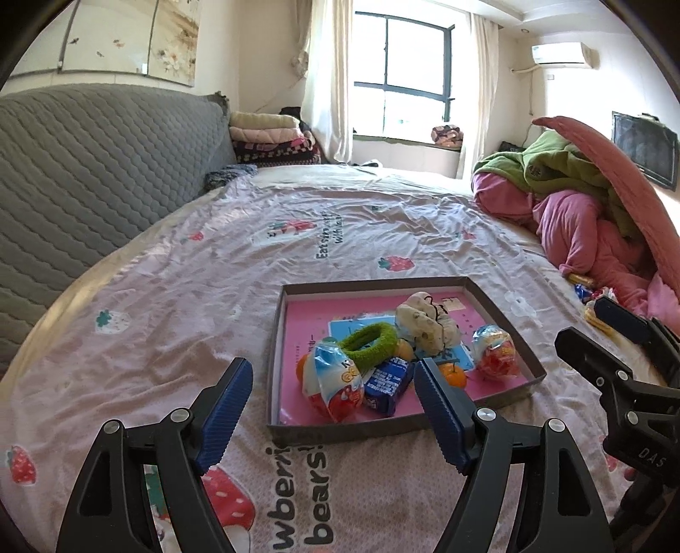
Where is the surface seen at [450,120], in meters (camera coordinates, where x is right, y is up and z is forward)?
(1.561, 2.326, 2.764)

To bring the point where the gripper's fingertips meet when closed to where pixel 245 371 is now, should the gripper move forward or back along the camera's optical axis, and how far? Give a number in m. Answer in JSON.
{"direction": "back", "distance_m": 0.024}

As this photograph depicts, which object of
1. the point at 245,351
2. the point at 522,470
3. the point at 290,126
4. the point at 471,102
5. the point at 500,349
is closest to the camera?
the point at 522,470

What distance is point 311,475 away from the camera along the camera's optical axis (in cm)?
18.1

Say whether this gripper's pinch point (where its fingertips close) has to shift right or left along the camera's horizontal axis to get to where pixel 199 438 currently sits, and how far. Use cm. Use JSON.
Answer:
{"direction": "left", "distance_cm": 4.1}

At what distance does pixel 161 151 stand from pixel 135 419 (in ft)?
3.278

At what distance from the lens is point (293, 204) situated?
76.5 centimetres

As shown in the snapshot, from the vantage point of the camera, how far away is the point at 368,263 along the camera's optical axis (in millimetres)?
494

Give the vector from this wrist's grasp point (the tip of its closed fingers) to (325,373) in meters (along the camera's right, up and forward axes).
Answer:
(-0.008, -0.030, 0.070)

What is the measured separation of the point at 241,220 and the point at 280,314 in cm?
41.8

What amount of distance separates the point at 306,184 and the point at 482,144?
96.15 inches

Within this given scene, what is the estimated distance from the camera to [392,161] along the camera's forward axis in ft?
8.592

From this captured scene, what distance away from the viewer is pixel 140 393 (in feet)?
0.732

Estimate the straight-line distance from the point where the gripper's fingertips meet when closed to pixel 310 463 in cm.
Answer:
13.0

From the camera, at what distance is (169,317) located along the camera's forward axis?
0.331 metres

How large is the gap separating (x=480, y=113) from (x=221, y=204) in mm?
2908

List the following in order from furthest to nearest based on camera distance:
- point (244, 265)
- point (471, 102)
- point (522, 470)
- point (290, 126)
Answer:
point (471, 102)
point (290, 126)
point (244, 265)
point (522, 470)

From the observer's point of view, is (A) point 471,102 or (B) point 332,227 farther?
(A) point 471,102

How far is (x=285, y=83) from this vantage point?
2006mm

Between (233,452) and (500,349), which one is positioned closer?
(233,452)

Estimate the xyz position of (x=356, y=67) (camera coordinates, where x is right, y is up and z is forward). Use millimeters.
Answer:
(260, 2847, 2430)

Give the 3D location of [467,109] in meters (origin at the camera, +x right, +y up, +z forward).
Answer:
(1.538, 2.126, 2.229)

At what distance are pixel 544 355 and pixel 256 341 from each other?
0.404 metres

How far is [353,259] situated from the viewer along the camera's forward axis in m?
0.502

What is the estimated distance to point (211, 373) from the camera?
27.0 cm

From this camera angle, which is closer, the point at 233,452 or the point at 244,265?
the point at 233,452

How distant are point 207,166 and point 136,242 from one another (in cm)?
76.1
